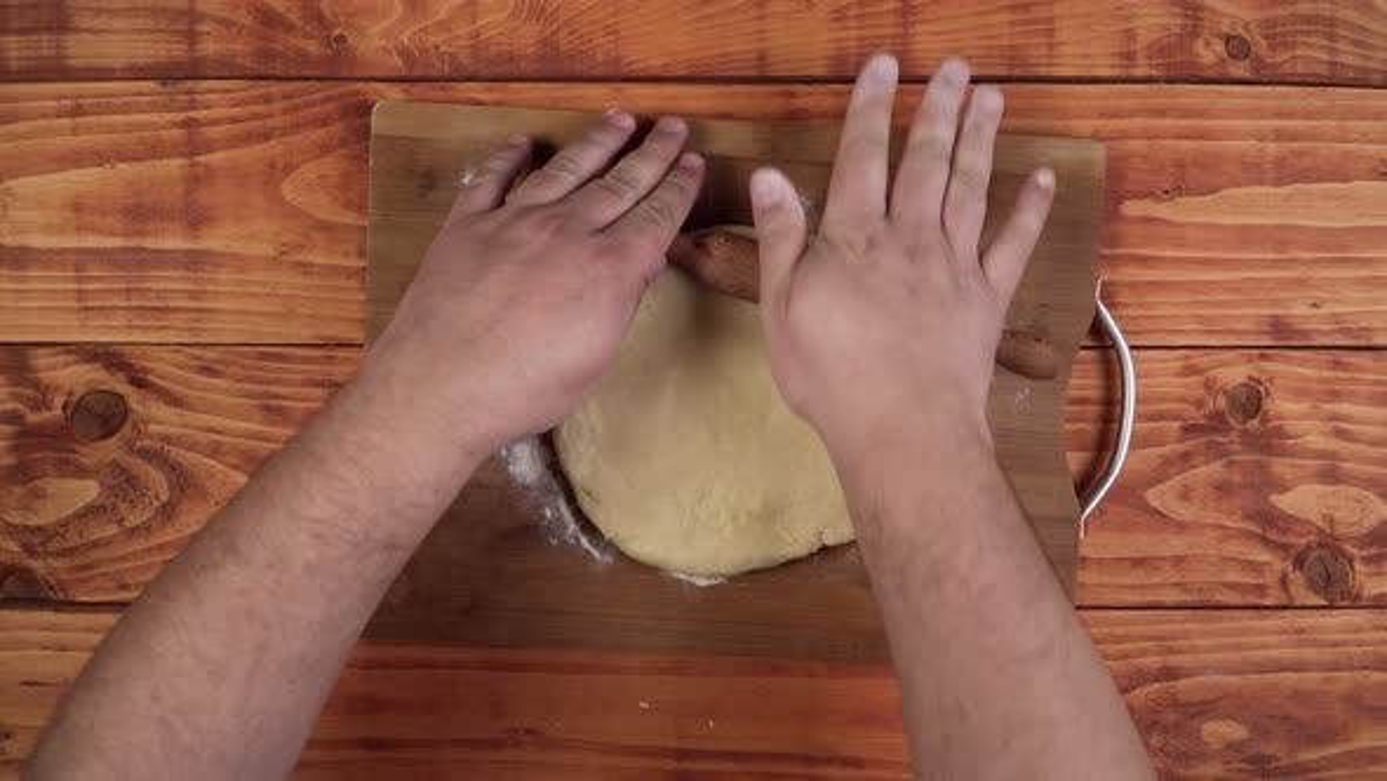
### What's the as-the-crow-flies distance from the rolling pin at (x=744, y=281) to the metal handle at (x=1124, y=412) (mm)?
~214 millimetres

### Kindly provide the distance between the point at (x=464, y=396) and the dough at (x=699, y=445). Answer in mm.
~132 millimetres

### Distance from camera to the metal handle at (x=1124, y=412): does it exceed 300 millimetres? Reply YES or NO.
YES

